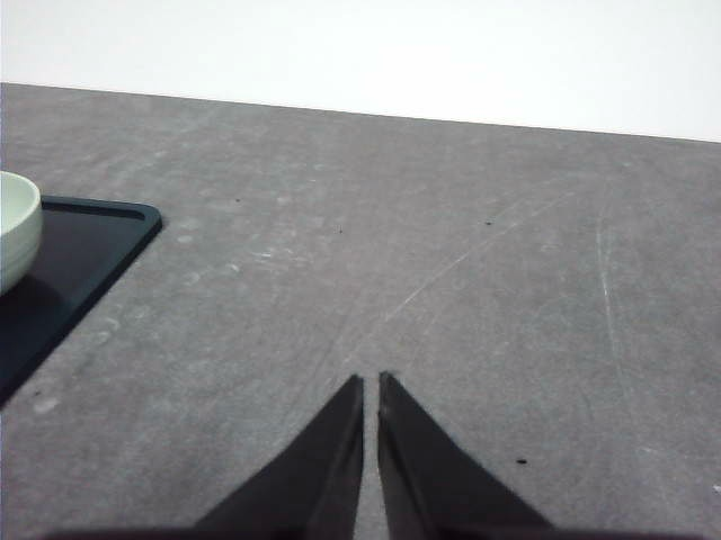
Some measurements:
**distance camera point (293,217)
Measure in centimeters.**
44.1 cm

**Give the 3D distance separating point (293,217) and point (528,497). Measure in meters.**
0.291 m

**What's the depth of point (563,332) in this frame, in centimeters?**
33.3 cm

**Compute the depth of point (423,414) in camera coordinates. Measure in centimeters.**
10.2 cm

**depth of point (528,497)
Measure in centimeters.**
23.3 cm

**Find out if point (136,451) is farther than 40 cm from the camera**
no

